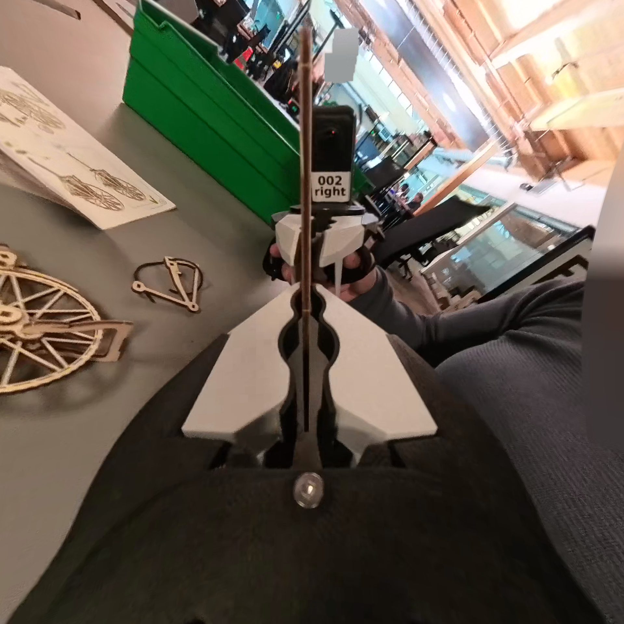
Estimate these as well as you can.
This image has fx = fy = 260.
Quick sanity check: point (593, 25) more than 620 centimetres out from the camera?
no
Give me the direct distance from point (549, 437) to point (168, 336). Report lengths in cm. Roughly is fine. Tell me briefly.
Point (168, 336) lies at a distance from point (549, 437) of about 29 centimetres.
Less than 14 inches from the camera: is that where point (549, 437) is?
yes
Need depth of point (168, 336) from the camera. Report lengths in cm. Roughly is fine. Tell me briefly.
From the lens, point (168, 336) is about 17 centimetres away.
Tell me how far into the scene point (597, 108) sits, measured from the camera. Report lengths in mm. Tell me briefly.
Seen from the camera, point (597, 108) lies at a depth of 3389 millimetres.
